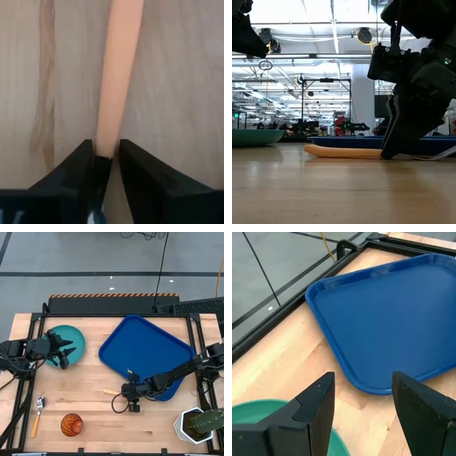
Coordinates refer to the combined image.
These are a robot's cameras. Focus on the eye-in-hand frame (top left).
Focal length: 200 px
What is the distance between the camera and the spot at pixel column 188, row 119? 10 cm
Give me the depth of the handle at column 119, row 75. 8 cm
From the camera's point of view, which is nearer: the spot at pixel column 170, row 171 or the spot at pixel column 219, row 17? the spot at pixel column 170, row 171
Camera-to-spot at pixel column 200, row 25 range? 11 cm
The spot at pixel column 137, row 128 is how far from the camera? 9 cm
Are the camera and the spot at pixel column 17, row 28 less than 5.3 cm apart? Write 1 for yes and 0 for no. 0
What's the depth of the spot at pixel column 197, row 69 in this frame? 10 cm
